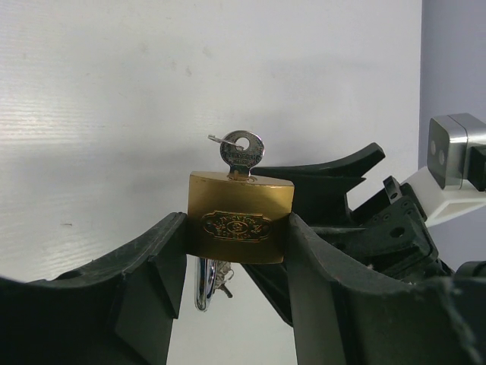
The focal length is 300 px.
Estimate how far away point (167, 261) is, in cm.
11.1
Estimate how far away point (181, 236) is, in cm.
13.1
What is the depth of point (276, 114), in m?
0.366
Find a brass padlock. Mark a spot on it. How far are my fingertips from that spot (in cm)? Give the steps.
Where the fingertips would meet: at (237, 217), depth: about 15.0 cm
Brass padlock: at (238, 211), depth: about 13.0 cm
Forward = object depth - fingertip depth = 13.0 - 15.0 = -2.0 cm
Right of the fingertips: about 0.1 cm
Down from the fingertips: about -0.5 cm
Distance = sqrt(forward^2 + right^2 + down^2) = sqrt((-2.0)^2 + 0.1^2 + (-0.5)^2) = 2.1 cm
